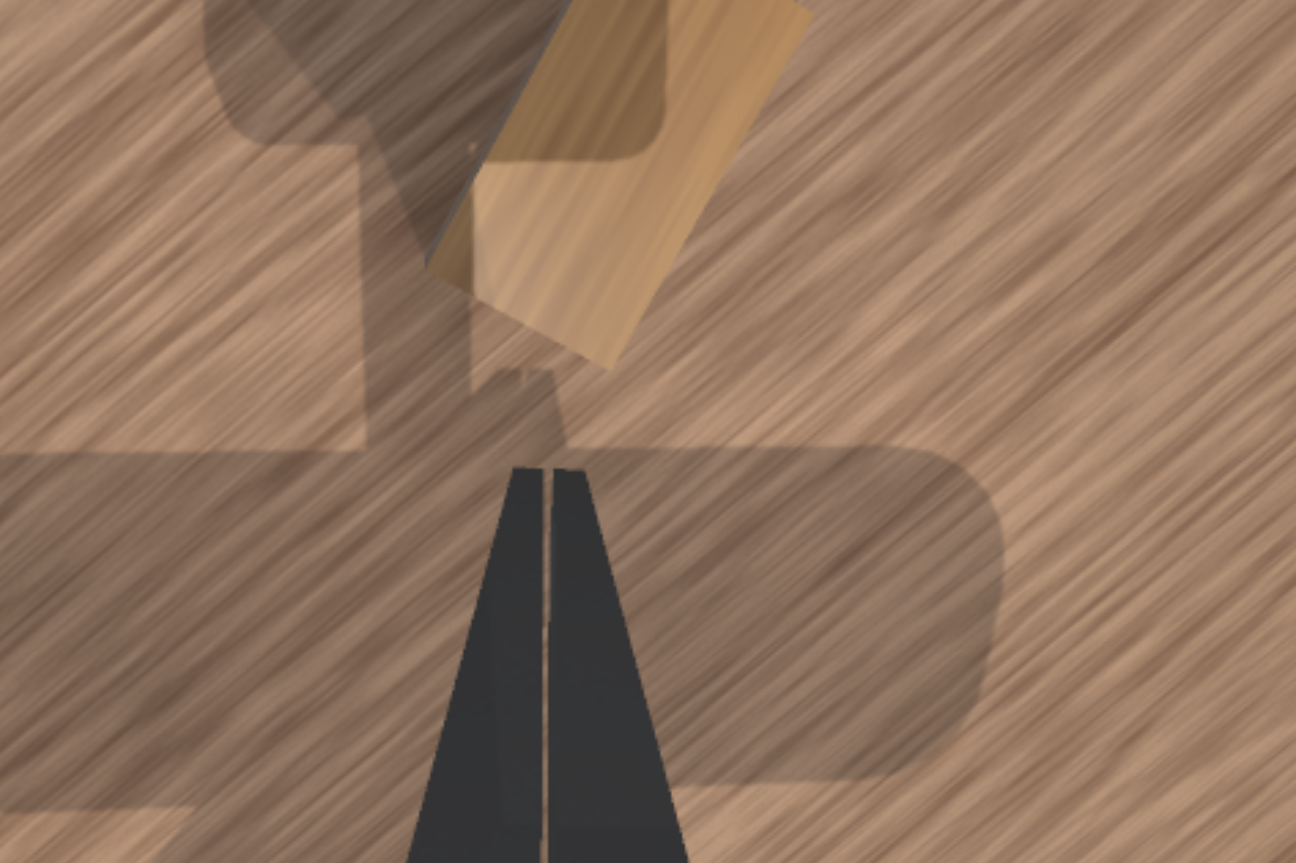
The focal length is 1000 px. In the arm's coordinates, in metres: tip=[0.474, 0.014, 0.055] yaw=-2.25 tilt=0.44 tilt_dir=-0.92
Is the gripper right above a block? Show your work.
Block: at (617, 135)
Spot straight below the gripper: (520, 439)
Gap right in the picture ≈ 0.009 m
Gap up in the picture ≈ 0.045 m
Picture right, in the arm's axes = (cos(yaw), sin(yaw)) = (cos(-2.25), sin(-2.25)) = (-0.628, -0.778)
Picture up, in the arm's axes = (-sin(yaw), cos(yaw)) = (0.778, -0.628)
Move = gap right × picture right + gap up × picture up = 0.009 × (-0.628, -0.778) + 0.045 × (0.778, -0.628) = (0.029, -0.035) m
Target = tip + move = (0.474, 0.014) + (0.029, -0.035) = (0.503, -0.021) m
Distance to move = √(0.029² + (-0.035)²) = 0.045 m
Lined up (within 0.02 m)? 0.045 ≥ 0.02, so no
